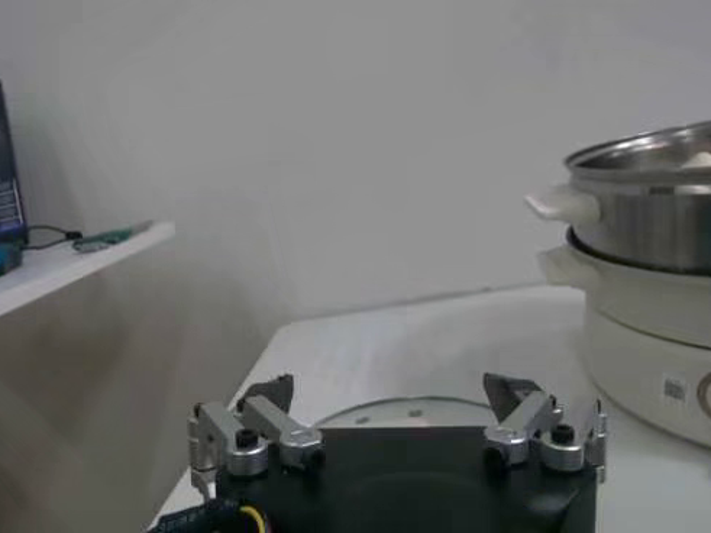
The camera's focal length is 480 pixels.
Question: Any idea how far point <616, 165> is from point <610, 278>, in mm? No need to be exact. Tell me briefly.
Answer: Roughly 179 mm in a straight line.

Question: How far back is point <527, 48> relative to point <610, 278>, as seen by the camera, in mm? No need to be exact. Tell me briefly.
Answer: Close to 271 mm.

Question: What is the true 3D distance from point <259, 70> to point <336, 317>, in mm? No need to be exact. Tell me briefly.
Answer: Approximately 398 mm.

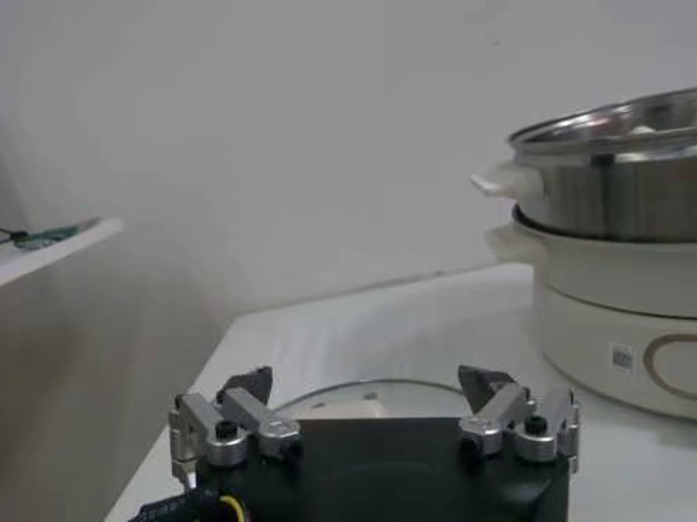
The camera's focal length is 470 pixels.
Question: Any idea how far point <403, 403> is from point <521, 189>, in mm? No need to be exact. Tell me briefly.
Answer: Roughly 222 mm in a straight line.

Question: What is the true 3D distance from point <513, 74> to point <368, 149>, in mm? No need to be exact. Tell me briefly.
Answer: Approximately 230 mm.

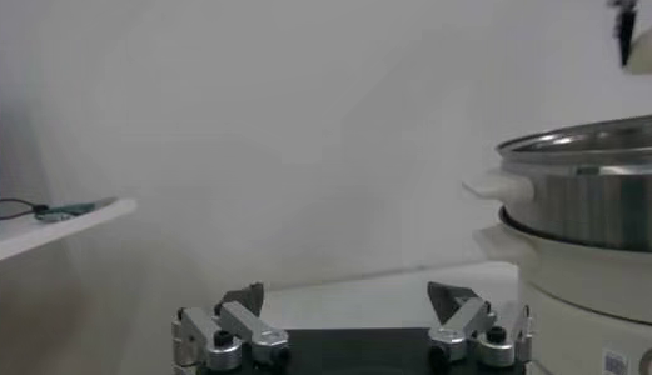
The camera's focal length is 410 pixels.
Question: Any idea how far point <273, 105> is from point <98, 328>, in mm? No need to be exact. Tell me briefly.
Answer: Roughly 552 mm in a straight line.

Question: What is the true 3D distance from point <53, 146> to point <413, 121>, in mm? No need to be exact. Tell me briefly.
Answer: Approximately 651 mm.

